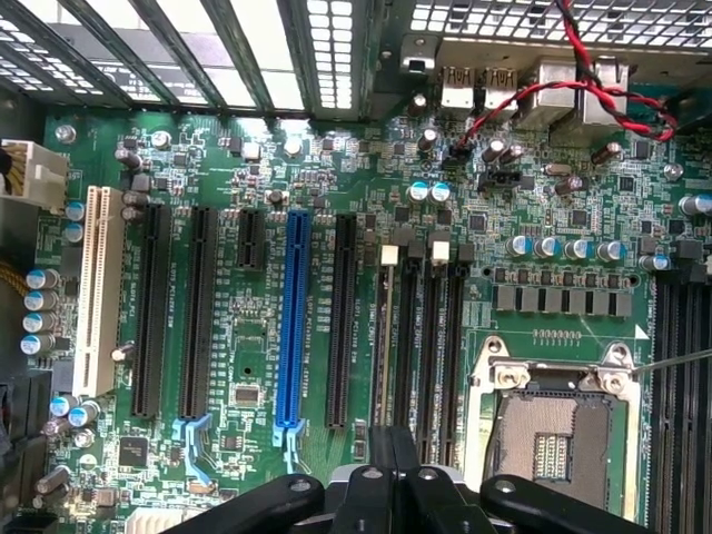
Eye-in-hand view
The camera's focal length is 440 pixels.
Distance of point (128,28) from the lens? 13.3 cm.
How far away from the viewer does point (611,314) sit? 18.8 cm.
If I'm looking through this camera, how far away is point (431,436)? 19.0 cm.
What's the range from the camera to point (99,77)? 16.6 cm.
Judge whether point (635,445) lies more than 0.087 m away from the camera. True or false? True.
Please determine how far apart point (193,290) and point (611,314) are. 17.9 cm.
